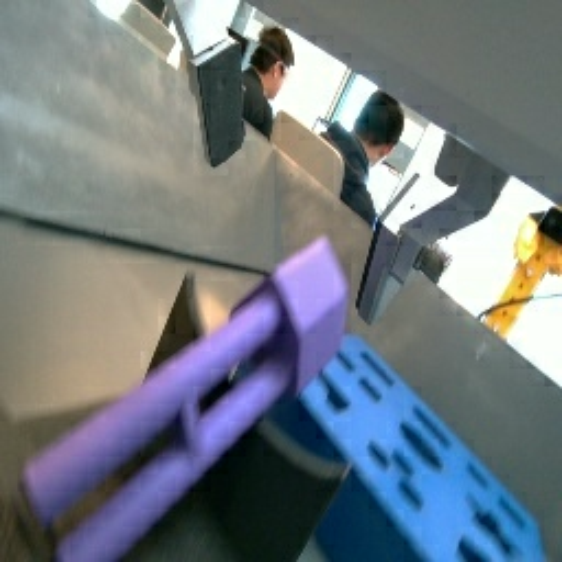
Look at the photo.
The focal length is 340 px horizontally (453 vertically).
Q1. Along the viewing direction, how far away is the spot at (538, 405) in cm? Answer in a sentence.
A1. The camera sees the spot at (538, 405) at a depth of 46.4 cm.

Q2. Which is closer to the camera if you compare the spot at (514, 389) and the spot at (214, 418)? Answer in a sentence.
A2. Of the spot at (514, 389) and the spot at (214, 418), nearest the camera position is the spot at (214, 418).

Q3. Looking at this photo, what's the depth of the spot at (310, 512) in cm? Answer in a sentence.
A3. The spot at (310, 512) appears at a camera distance of 15.4 cm.

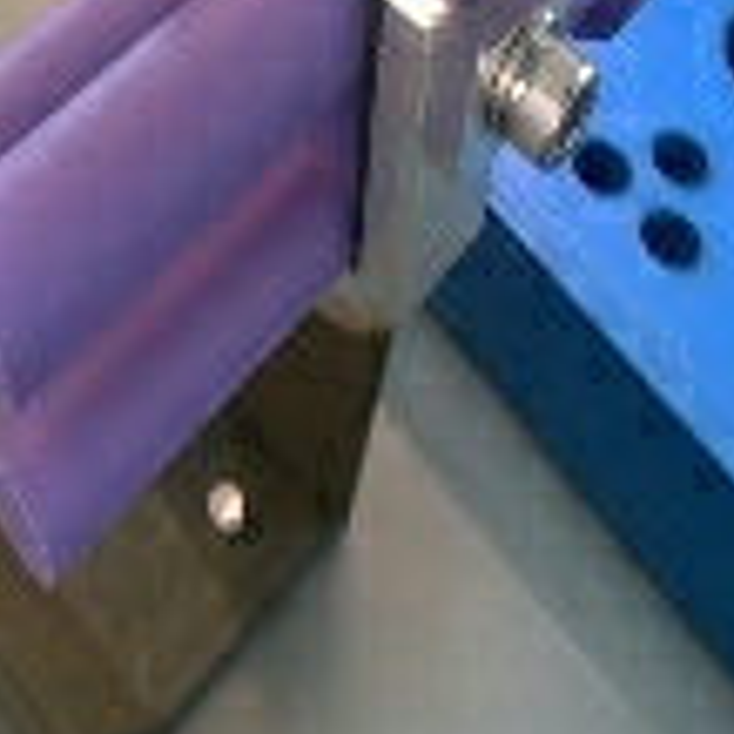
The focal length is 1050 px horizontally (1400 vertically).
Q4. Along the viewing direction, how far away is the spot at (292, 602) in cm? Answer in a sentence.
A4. The camera sees the spot at (292, 602) at a depth of 30.3 cm.

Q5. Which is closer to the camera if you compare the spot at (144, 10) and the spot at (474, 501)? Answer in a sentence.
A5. Of the spot at (144, 10) and the spot at (474, 501), nearest the camera position is the spot at (144, 10).

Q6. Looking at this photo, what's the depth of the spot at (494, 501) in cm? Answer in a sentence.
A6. The spot at (494, 501) appears at a camera distance of 32.9 cm.

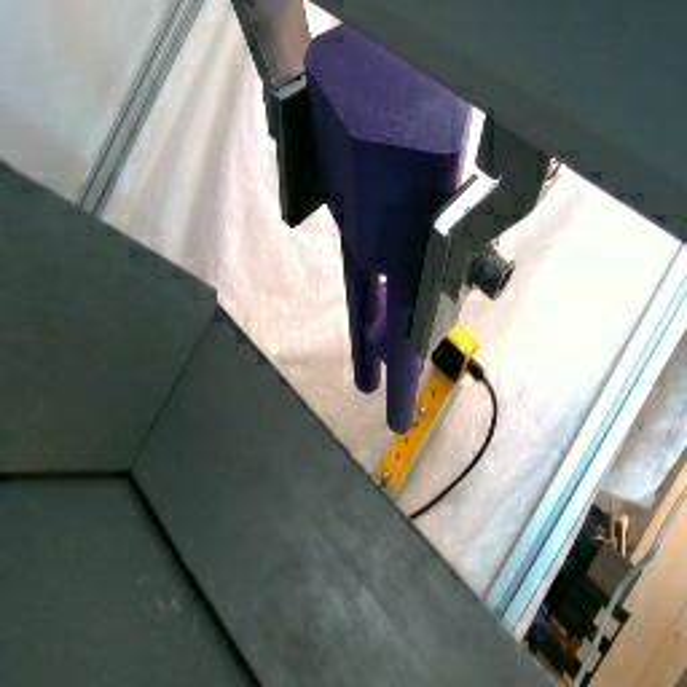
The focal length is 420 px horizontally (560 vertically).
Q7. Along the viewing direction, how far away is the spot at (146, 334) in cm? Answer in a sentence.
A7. The camera sees the spot at (146, 334) at a depth of 50.0 cm.

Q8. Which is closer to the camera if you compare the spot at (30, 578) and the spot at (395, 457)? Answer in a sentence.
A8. Of the spot at (30, 578) and the spot at (395, 457), nearest the camera position is the spot at (30, 578).

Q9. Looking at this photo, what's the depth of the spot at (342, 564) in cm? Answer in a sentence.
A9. The spot at (342, 564) appears at a camera distance of 43.8 cm.

